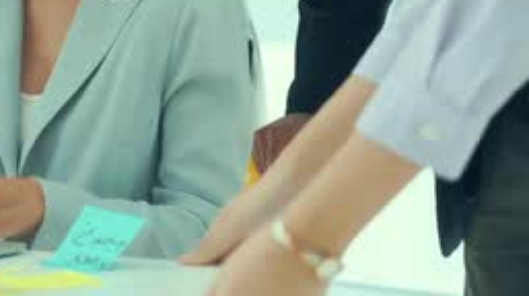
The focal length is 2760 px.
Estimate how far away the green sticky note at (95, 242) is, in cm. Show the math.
Edges: (45, 264), (144, 220)
Real span ≈ 11.1 cm
Span in the image = √((144 − 45)² + (264 − 220)²) = 108 px
Depth = focal length × real span ÷ span in the image = 2760 × 11.1 ÷ 108 = 283.7 cm
